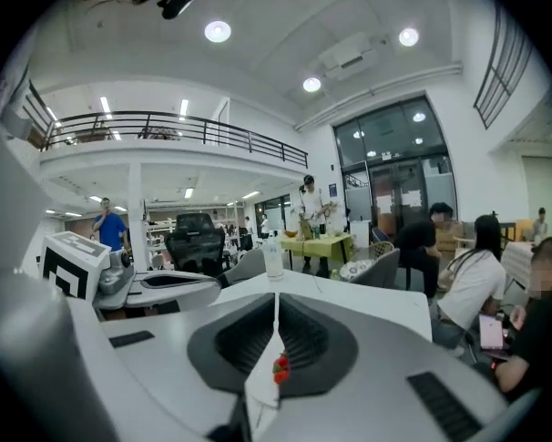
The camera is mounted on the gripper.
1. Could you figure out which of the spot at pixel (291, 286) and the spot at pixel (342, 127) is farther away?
the spot at pixel (342, 127)
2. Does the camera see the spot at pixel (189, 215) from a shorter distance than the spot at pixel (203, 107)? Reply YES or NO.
YES
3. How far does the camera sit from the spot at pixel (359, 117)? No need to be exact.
3.8 metres
